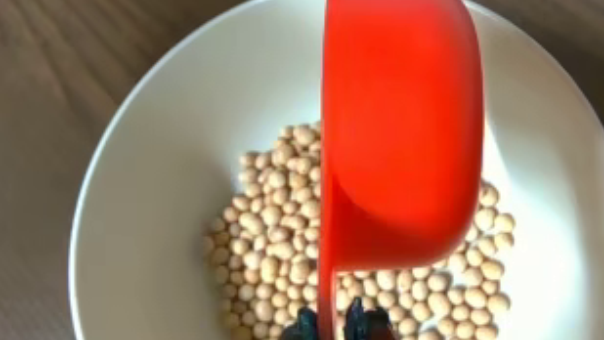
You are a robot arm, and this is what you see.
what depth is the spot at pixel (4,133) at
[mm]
It's 358 mm away.

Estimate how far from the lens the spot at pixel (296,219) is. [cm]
I'd say 24.6 cm.

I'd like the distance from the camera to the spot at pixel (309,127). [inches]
10.2 in, roughly.

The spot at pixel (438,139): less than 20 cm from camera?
Yes

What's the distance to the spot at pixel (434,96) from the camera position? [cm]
I'd estimate 9.6 cm.

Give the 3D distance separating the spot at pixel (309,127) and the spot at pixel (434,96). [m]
It comes to 0.165 m.

